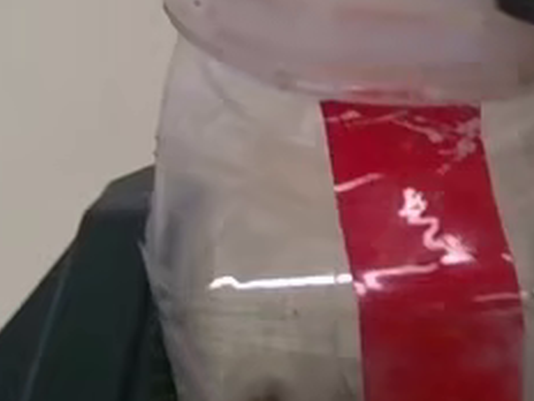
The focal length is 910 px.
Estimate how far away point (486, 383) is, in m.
0.061
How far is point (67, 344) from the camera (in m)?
0.063
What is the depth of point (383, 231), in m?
0.061
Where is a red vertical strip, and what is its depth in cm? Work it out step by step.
Location: (431, 266)
Opposite edges: (364, 381), (520, 366)
Apparent size = sqrt((520 - 364)^2 + (381 - 366)^2) = 157 px
True size: about 1.1 cm
Distance = focal length * true size / apparent size = 910 * 1.1 / 157 = 6.4 cm
